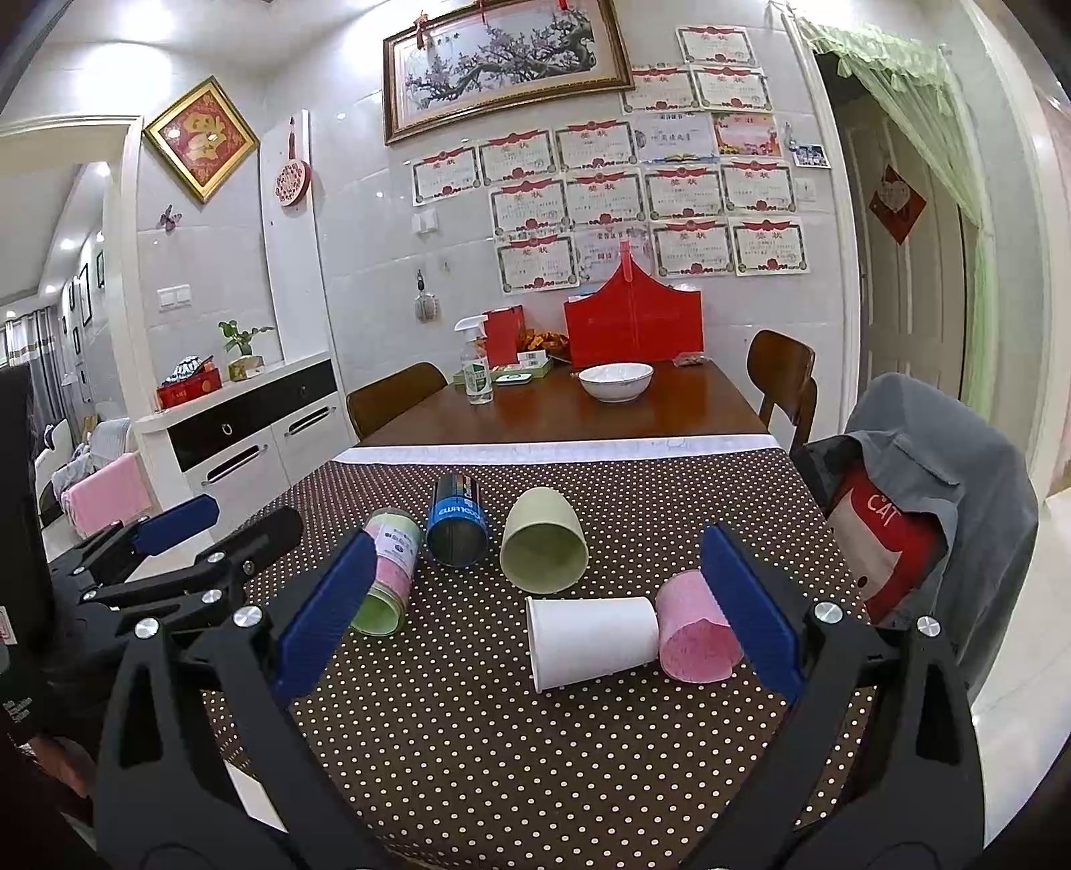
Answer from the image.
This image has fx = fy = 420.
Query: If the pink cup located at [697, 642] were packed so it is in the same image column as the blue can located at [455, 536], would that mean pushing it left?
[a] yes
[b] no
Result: [a]
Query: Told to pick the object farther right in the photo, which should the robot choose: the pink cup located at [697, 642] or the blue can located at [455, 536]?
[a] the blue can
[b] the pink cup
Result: [b]
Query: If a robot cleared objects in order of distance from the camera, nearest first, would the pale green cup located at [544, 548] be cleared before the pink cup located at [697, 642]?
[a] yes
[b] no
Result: [b]
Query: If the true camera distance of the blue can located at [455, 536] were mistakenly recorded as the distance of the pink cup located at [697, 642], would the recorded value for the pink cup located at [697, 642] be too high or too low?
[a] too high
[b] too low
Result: [a]
